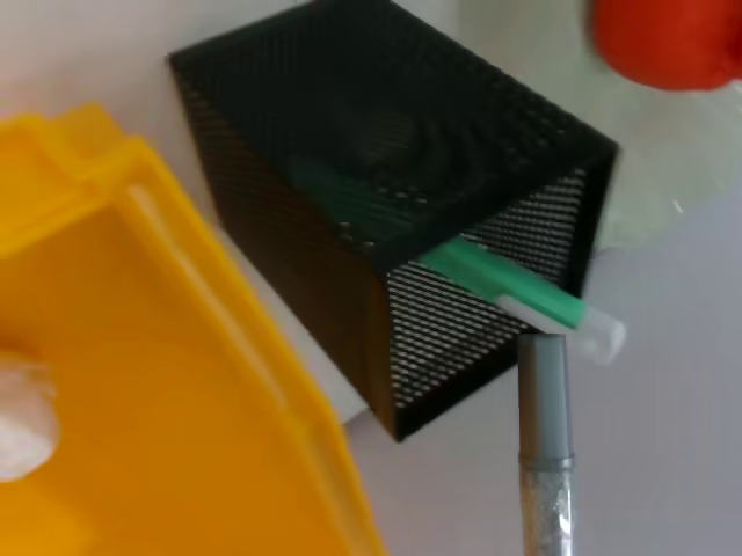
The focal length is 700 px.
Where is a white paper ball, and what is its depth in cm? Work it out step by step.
Location: (15, 423)
Edges: (29, 364), (29, 473)
Span in the image = 473 - 364 = 109 px
Physical span ≈ 3.3 cm
Depth = focal length * physical span / span in the image = 700 * 3.3 / 109 = 21.2 cm
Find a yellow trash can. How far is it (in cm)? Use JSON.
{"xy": [152, 405], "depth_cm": 28.8}
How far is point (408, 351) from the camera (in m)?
0.214
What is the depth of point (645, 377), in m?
0.393
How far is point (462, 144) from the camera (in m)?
0.170
